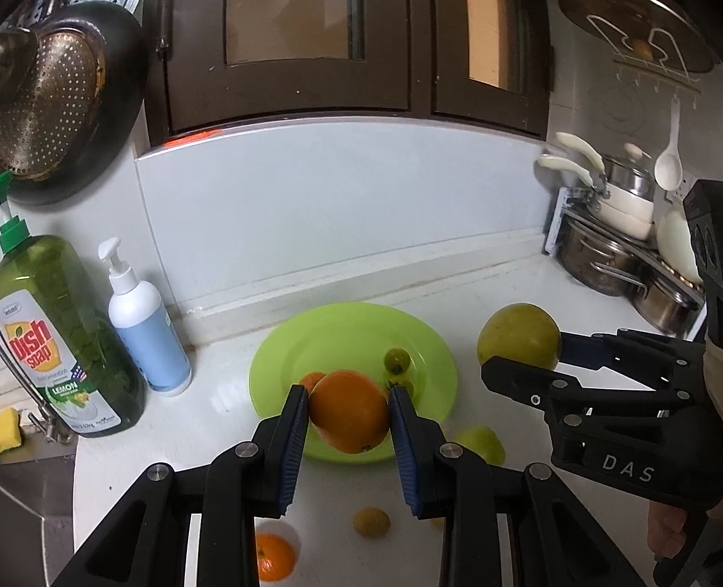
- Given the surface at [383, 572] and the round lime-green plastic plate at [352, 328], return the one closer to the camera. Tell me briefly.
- I'd say the surface at [383, 572].
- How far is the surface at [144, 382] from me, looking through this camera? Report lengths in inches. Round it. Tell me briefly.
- 11 inches or so.
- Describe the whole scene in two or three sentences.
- A black gripper holds an orange above a green plate on a white kitchen counter, while a second black gripper on the right holds a yellowish-green round fruit. More fruit lies on the plate and the counter, and a large bottle of dish soap and a white pump bottle with a blue label stand on the left. Pans hang at the upper left, dark cabinets are above, and a rack of pots stands in the right corner.
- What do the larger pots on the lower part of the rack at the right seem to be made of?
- They seem to be made of metal.
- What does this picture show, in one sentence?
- Two black grippers are handling fruit over a kitchen counter.
